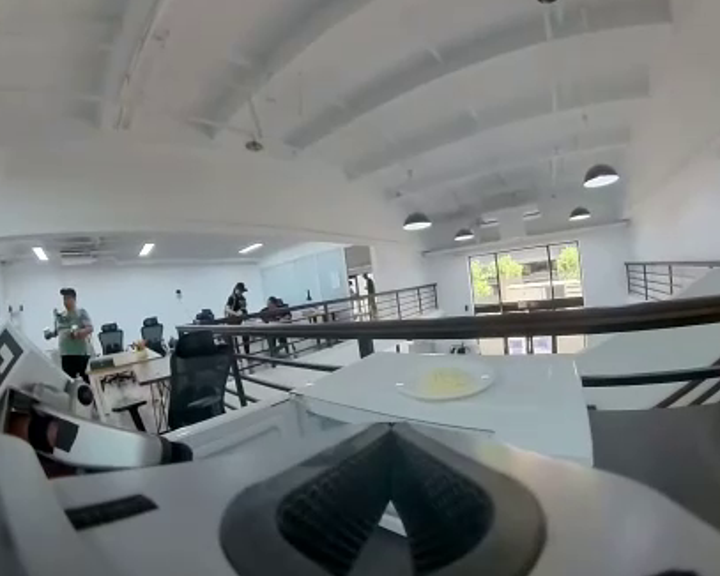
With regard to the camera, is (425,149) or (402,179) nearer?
(425,149)

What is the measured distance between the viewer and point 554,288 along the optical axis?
542.2 centimetres

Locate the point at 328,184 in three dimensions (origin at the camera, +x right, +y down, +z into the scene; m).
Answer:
(-0.652, -2.043, 5.141)

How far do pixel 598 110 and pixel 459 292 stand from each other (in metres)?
4.837

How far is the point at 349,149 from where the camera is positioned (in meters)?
4.674

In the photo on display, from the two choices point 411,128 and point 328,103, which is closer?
point 328,103

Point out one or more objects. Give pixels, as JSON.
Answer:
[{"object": "railing", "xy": [681, 308]}]

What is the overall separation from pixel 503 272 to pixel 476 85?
430.7cm

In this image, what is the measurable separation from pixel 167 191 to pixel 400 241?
500.8cm

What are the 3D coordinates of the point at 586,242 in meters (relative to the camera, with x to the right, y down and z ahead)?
(5.295, -1.120, 4.983)

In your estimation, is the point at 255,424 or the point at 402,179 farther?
the point at 402,179

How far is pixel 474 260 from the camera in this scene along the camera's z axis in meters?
6.243

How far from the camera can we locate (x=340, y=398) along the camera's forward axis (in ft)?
1.294

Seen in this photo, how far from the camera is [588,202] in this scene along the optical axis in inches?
186.82

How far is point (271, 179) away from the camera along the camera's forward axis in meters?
4.283

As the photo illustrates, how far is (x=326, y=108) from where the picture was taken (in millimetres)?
3564

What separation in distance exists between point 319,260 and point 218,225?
2.607 meters

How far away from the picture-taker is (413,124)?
3.964 metres
